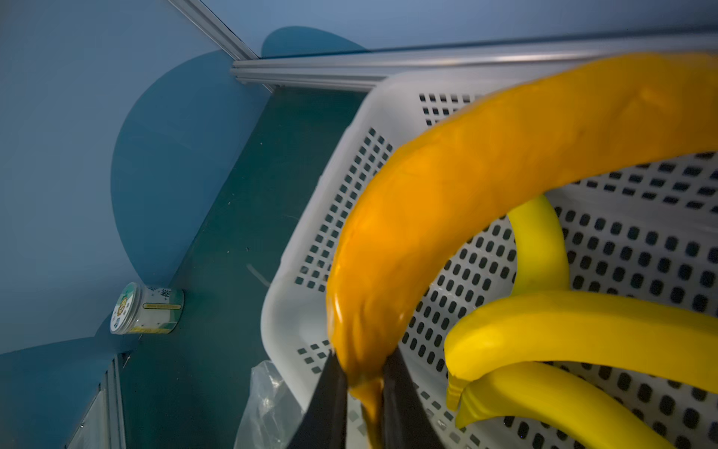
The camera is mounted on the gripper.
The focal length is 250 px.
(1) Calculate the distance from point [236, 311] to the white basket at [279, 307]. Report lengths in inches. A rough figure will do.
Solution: about 9 in
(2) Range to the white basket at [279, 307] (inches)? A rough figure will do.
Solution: about 9 in
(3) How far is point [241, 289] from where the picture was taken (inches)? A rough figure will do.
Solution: about 17 in
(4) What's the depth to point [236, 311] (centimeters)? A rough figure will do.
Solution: about 42 cm
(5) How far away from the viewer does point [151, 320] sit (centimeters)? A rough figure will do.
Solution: about 47 cm
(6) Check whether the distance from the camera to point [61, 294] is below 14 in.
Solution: no
